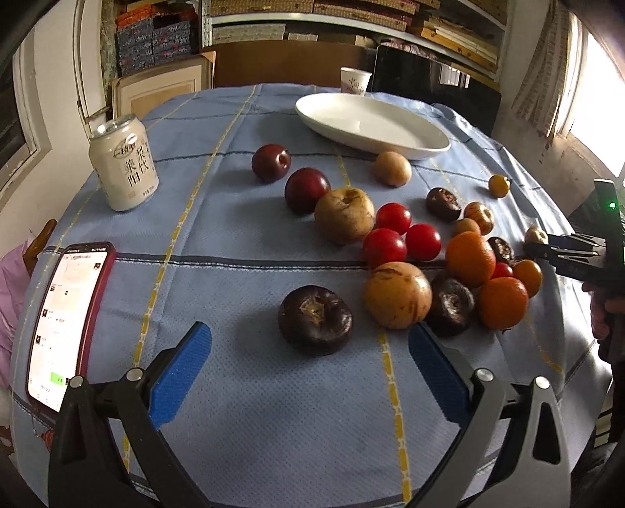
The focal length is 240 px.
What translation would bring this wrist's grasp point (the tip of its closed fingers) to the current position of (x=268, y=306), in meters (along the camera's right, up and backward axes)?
(-0.026, 0.003, -0.021)

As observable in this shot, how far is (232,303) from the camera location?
0.150 m

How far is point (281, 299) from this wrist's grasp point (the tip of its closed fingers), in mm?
32

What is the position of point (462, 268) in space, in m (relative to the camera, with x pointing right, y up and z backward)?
(0.118, -0.008, -0.157)

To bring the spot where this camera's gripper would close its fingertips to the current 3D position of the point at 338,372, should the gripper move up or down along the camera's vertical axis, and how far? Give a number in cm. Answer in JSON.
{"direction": "down", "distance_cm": 3.2}

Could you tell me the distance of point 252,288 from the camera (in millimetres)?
159

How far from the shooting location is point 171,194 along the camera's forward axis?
0.707ft

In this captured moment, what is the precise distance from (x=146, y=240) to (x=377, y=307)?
0.634 ft

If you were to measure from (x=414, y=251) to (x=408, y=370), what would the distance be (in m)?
0.094

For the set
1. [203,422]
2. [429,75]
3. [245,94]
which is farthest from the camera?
[429,75]

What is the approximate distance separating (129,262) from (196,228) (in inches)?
2.66

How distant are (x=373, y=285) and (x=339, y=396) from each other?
6.9 cm

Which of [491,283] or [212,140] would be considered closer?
[491,283]

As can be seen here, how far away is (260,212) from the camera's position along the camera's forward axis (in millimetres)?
206

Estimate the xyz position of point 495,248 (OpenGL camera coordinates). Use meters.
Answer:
(0.183, 0.009, -0.184)

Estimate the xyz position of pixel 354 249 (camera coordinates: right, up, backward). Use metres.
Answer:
(0.036, 0.006, -0.188)

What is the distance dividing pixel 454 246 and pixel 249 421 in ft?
0.609

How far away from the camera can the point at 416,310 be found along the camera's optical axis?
12.9 centimetres

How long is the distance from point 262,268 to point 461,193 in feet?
0.911

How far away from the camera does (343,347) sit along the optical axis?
128 millimetres

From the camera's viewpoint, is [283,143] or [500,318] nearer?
[500,318]

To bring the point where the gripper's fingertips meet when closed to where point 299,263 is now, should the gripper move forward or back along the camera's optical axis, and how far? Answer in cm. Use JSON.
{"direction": "forward", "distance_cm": 4.5}

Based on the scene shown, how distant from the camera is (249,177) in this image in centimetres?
23.8

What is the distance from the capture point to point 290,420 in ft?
0.349

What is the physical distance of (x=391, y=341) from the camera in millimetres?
141

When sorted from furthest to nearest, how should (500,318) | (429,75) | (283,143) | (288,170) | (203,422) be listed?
(429,75) > (283,143) > (288,170) > (500,318) > (203,422)
